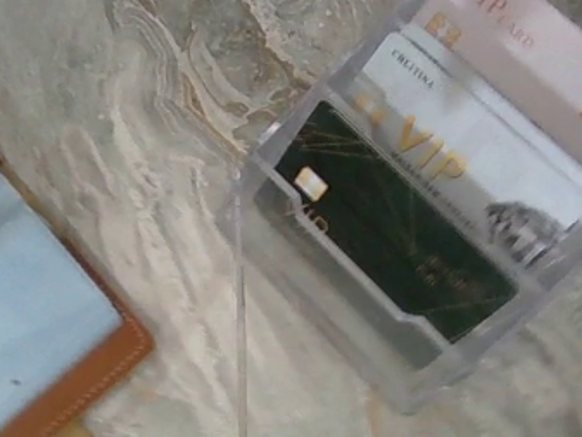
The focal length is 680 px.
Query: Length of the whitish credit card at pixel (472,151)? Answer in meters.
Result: 0.086 m
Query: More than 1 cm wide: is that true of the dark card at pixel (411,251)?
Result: yes
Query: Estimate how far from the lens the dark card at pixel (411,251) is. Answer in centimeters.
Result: 22.9 cm
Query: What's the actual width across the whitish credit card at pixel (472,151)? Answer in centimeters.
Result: 3.7 cm
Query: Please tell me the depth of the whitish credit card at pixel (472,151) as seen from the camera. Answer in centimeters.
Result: 22.2 cm
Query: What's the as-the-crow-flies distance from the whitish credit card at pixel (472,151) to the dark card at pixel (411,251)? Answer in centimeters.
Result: 3.8 cm
